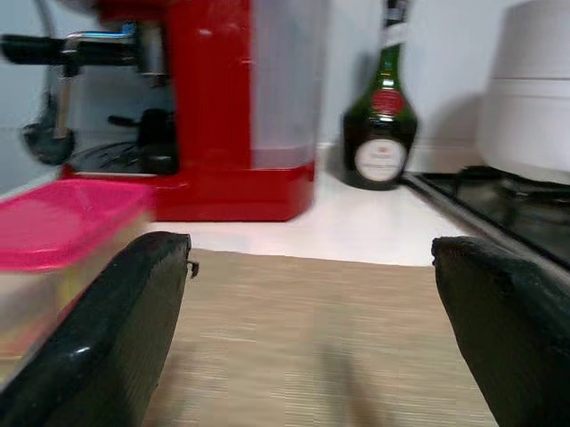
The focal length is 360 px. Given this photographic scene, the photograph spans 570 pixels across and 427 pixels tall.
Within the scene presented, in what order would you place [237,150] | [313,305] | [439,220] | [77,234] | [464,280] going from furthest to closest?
[439,220], [237,150], [313,305], [77,234], [464,280]

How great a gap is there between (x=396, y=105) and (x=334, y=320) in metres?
0.320

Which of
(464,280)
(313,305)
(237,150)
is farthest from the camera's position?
(237,150)

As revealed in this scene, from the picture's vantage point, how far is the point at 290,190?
0.349 meters

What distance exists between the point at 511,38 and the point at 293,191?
0.279 meters

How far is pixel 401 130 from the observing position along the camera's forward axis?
444 mm

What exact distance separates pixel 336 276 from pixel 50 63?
363 millimetres

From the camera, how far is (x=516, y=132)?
0.370 m

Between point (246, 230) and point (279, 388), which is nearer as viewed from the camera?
point (279, 388)

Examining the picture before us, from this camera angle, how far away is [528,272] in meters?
0.069

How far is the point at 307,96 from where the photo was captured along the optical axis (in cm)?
33.1

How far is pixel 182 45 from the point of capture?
294 millimetres

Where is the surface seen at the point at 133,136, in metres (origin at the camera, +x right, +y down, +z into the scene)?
(-0.221, -0.106, 0.525)

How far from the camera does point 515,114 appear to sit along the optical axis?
369mm

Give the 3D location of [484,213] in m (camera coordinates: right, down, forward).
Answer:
(0.202, 0.006, 0.360)

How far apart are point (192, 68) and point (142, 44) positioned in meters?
0.093

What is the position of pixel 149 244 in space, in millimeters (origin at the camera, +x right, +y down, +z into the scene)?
(-31, 8, 81)

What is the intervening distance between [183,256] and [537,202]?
43.1 centimetres

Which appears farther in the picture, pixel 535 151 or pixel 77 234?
pixel 535 151

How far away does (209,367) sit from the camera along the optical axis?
17.1 centimetres

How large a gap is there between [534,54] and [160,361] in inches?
16.61

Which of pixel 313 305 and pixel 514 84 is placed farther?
pixel 514 84

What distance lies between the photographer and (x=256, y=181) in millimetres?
338
